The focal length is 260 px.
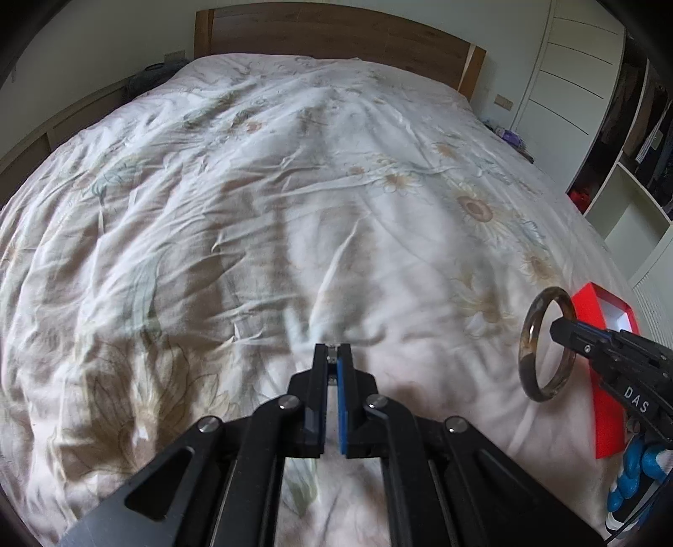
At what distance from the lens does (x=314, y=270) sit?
18.4 cm

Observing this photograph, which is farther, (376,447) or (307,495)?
(307,495)

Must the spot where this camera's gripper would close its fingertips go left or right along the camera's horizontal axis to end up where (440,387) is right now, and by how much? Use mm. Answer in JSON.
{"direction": "right", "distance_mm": 69}

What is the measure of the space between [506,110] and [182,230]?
226.2 cm

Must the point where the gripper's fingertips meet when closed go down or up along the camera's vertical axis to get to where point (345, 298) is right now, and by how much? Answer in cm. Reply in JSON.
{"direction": "up", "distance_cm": 2.5}

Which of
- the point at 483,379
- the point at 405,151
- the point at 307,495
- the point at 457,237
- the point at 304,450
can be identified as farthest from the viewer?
the point at 405,151

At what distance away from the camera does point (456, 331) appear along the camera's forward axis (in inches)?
6.79

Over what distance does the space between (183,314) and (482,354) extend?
210 millimetres

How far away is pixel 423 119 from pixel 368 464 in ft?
2.51

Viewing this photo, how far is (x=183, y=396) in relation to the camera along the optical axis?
0.384 feet

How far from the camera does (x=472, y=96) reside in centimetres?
128.5

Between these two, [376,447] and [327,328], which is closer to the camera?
[376,447]

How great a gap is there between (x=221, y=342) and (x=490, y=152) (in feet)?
2.38

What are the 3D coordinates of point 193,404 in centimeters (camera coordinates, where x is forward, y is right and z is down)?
(11.7, -7.8, 6.7)

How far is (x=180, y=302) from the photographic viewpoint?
0.14 metres

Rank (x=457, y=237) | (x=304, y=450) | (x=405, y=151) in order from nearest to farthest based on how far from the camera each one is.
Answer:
(x=304, y=450), (x=457, y=237), (x=405, y=151)

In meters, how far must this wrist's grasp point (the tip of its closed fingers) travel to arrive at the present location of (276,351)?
0.04

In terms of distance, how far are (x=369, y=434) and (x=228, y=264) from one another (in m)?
0.14

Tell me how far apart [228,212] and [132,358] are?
0.426 feet

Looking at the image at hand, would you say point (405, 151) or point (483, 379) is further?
point (405, 151)

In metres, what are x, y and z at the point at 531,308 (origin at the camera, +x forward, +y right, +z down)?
(0.120, 0.118, 0.015)

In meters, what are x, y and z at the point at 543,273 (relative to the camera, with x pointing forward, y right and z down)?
(0.229, 0.247, -0.012)

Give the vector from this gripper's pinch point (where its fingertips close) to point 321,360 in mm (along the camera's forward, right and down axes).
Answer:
(-22, -5, -1)

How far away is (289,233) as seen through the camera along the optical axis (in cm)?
19.9

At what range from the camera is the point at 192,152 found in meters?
0.27

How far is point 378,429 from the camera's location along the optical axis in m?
0.07

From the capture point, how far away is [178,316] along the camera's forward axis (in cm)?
13.7
